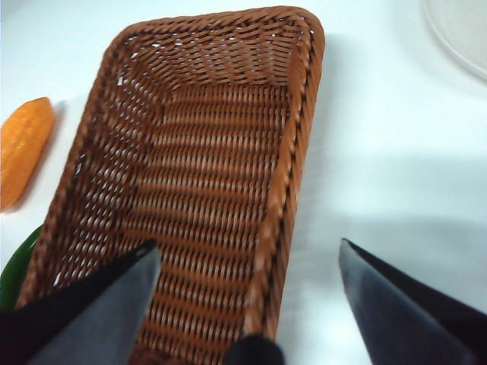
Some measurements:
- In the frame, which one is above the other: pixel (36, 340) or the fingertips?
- In the frame, the fingertips are above pixel (36, 340).
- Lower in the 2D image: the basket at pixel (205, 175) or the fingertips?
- In the 2D image, the fingertips appear lower than the basket at pixel (205, 175).
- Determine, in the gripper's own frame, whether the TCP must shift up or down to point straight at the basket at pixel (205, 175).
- It's down in the gripper's frame.
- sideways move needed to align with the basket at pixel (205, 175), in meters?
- Approximately 0.039 m to the left.
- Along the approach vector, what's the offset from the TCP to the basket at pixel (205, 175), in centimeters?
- 17.3 cm or so.
